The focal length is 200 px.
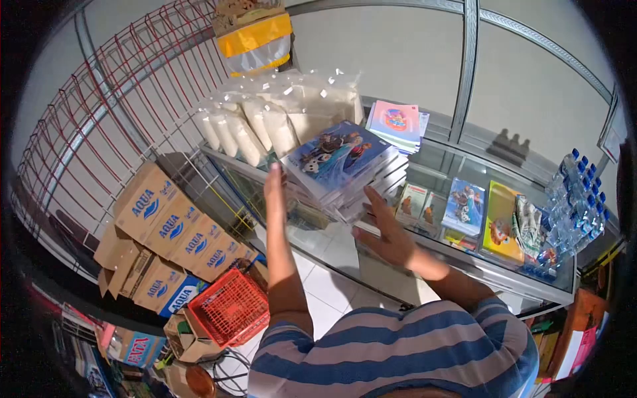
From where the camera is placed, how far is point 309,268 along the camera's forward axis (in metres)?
1.572

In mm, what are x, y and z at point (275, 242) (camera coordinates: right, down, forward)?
(-99, 113, 426)

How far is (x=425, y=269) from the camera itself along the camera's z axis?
303 mm

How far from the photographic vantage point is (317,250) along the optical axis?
1499 mm

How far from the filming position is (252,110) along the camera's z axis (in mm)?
644

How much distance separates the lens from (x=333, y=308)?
1.296 m

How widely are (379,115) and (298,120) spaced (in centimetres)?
28.4

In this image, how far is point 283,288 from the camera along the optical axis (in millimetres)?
422

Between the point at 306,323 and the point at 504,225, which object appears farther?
the point at 504,225

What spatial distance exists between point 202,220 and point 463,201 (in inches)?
49.47

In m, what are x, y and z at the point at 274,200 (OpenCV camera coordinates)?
(-0.098, 0.022, 0.427)

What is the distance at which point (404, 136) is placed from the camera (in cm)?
56.2

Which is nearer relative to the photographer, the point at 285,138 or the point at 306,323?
the point at 306,323

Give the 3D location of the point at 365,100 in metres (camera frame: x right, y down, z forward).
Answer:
(0.305, -0.611, 1.273)

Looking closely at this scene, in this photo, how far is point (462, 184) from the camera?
0.649 meters

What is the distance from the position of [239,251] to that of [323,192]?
118.2 centimetres

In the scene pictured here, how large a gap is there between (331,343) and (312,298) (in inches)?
49.17

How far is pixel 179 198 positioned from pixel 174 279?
0.519 meters

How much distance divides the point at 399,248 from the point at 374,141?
0.246m

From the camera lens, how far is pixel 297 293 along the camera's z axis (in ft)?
1.435
